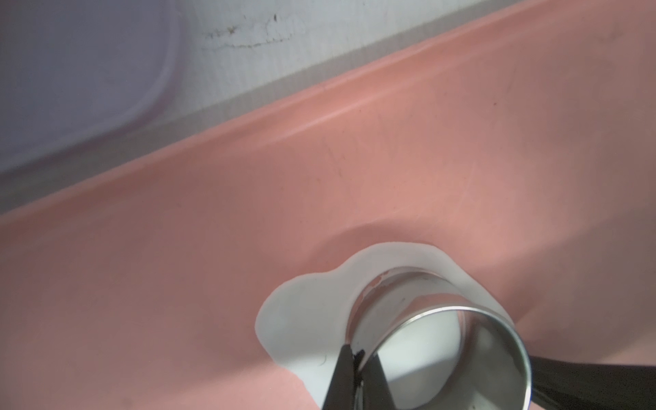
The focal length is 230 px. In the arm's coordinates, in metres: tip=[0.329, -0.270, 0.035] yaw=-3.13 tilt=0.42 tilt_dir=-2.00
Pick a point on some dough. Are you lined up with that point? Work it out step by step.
Dough: at (305, 312)
Where the gripper would land: (334, 320)
Error right in the picture ≈ -0.014 m
Error up in the picture ≈ 0.004 m
Picture right, in the arm's axes = (cos(yaw), sin(yaw)) = (cos(-3.13), sin(-3.13)) = (-1.000, -0.012)
Picture up, in the arm's axes = (-sin(yaw), cos(yaw)) = (0.012, -1.000)
Move = error right * picture right + error up * picture up = -0.014 * (-1.000, -0.012) + 0.004 * (0.012, -1.000) = (0.014, -0.004) m
Goal = tip + move = (0.329, -0.270) + (0.014, -0.004) = (0.343, -0.274) m
Distance to move = sqrt(0.014^2 + (-0.004)^2) = 0.015 m
Lined up (within 0.02 m)? 0.015 < 0.02, so yes
